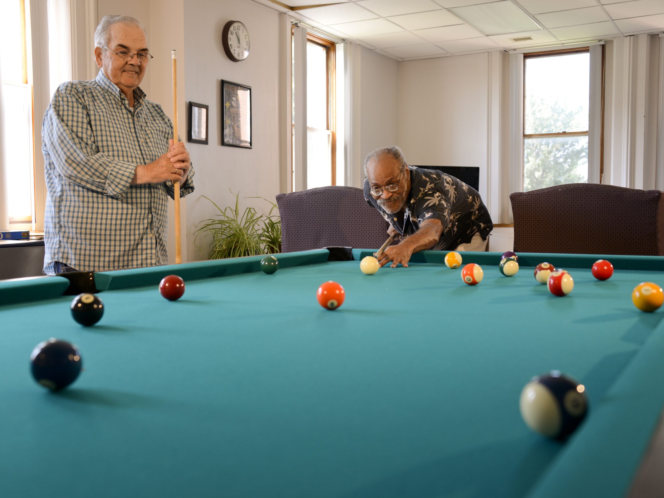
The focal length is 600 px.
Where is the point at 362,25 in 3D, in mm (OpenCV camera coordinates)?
(318, -2318, 6197)

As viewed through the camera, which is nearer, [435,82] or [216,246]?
[216,246]

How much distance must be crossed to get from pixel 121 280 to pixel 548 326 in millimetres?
1174

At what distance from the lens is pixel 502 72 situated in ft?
24.3

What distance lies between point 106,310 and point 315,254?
3.90ft

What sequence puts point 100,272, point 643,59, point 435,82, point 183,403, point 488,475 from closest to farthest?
point 488,475 < point 183,403 < point 100,272 < point 643,59 < point 435,82

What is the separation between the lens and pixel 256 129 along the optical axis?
5501 mm

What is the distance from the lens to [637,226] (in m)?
3.53

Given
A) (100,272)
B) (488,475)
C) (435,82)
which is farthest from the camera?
(435,82)

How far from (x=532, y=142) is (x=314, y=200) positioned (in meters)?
4.22

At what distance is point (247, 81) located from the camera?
536cm

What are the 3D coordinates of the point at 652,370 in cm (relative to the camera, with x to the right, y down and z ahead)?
(39, 15, 72)

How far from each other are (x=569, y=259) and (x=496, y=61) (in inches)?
226

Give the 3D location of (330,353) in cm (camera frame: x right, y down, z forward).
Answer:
(0, 17, 99)

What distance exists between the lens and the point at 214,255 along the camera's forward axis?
4.96m

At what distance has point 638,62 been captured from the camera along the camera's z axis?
664 centimetres

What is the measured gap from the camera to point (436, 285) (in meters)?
1.82

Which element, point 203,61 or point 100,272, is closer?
point 100,272

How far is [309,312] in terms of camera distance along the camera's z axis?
1379 mm

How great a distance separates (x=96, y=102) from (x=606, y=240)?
2.93 meters

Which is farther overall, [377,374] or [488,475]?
[377,374]

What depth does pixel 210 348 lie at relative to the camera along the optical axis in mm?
1031

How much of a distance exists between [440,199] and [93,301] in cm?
192
